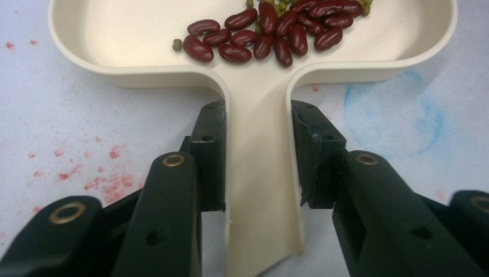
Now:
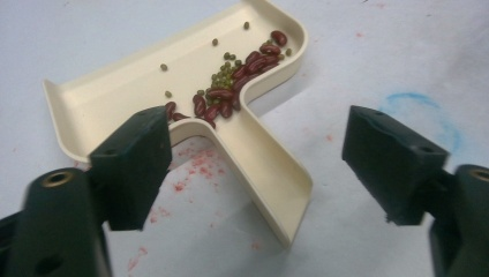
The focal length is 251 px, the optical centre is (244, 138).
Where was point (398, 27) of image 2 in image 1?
out of view
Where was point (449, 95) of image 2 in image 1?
[433, 57]
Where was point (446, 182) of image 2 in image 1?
on the gripper
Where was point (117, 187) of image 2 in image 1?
on the gripper
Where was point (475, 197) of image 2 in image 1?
on the gripper
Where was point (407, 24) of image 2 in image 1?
out of view
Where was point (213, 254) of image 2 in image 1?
out of view
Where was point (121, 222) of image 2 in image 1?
on the gripper
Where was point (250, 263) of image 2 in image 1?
out of view
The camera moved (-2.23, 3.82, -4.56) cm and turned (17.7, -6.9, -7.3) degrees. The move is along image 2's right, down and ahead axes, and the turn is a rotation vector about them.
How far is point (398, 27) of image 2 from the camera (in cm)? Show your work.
Same point in image 1: out of view, so can't triangulate
Depth by eye ~ 19.6 cm
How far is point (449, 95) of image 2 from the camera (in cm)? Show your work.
Same point in image 1: (433, 57)
Lens distortion: small
With the camera's turn undone = (433, 57) rotated by (-17.7, 6.9, 7.3) degrees = (481, 161)
Shift in y = 161 - 95 = 66 px
Pixels from centre = 161 - 138 = 23 px
Depth = (focal length * move down - pixels from centre * move ahead) / shift = (251 * 3.82 - 23 * (-4.56)) / 66 = (958.82 - (-104.88)) / 66 = 1063.7 / 66 = 16.1 cm
